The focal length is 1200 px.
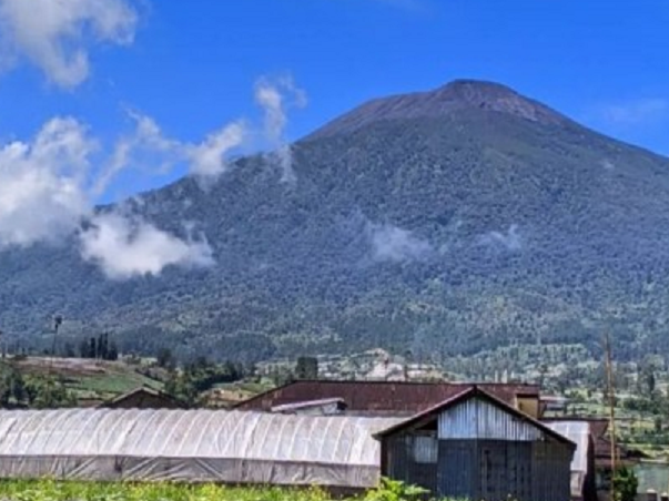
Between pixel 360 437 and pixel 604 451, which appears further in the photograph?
pixel 604 451

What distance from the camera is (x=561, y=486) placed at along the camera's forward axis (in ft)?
112

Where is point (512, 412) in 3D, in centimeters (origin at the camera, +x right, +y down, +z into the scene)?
(512, 469, 3455)

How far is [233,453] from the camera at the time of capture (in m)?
37.2

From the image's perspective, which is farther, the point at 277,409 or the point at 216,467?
the point at 277,409

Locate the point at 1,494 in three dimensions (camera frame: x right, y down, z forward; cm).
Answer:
(-781, 574, 2811)

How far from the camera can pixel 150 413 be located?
39.3m

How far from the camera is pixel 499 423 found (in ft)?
113

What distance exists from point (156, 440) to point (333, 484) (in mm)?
5743

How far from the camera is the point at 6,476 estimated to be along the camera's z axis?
36.6 meters

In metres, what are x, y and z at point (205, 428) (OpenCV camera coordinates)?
(-4.12, 5.70, 38.39)

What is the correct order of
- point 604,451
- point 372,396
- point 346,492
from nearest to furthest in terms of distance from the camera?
point 346,492 → point 604,451 → point 372,396

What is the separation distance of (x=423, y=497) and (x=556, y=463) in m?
3.95

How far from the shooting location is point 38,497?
27.3 meters

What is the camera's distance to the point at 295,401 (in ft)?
195

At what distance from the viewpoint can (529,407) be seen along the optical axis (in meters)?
46.5

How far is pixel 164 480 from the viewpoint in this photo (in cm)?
3639

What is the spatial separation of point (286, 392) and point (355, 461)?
77.7 ft

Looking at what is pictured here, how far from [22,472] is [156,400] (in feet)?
62.4

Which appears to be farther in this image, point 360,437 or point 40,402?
point 40,402

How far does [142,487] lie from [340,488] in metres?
7.09

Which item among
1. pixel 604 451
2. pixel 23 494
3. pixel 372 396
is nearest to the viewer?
pixel 23 494

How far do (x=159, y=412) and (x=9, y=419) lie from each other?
4.87m
